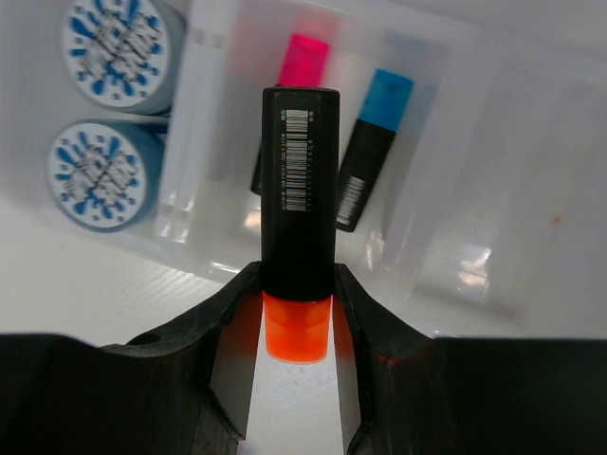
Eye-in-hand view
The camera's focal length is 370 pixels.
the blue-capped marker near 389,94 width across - 2.6 centimeters
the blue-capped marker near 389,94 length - 10.4 centimeters
